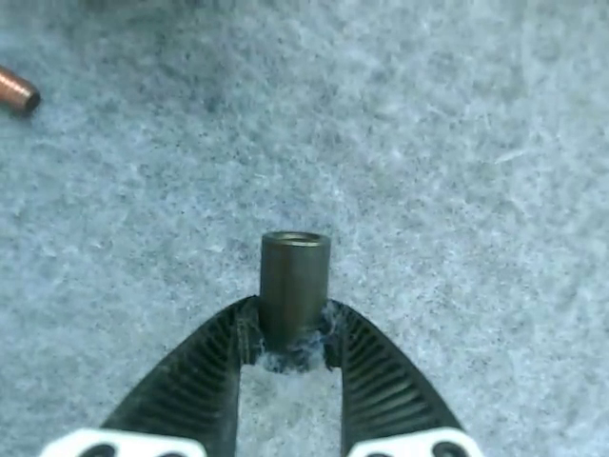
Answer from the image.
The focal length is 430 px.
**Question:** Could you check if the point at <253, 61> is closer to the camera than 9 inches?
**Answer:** Yes

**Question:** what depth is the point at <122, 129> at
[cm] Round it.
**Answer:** 14 centimetres.

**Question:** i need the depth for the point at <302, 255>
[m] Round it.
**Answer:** Approximately 0.10 metres.

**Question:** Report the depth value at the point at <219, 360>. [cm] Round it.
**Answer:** About 9 centimetres.

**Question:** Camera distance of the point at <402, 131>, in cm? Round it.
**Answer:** Approximately 15 centimetres.

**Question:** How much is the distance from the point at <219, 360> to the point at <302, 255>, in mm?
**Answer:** Roughly 29 millimetres in a straight line.

